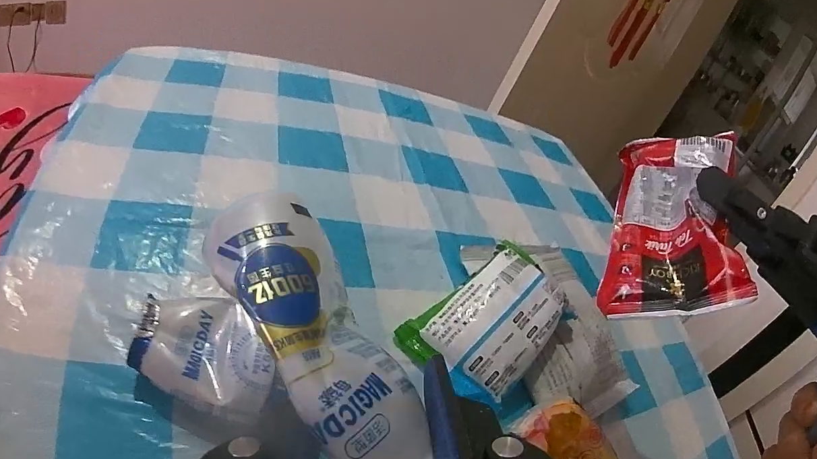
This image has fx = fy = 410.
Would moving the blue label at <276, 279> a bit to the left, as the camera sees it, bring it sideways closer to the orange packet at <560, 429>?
No.

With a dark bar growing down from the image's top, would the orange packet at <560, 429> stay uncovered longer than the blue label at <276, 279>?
Yes.

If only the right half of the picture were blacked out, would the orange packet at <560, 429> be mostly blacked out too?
Yes.

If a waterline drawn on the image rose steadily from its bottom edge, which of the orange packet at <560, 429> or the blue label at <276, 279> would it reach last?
The blue label.

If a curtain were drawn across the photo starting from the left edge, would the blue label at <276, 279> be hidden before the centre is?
Yes.

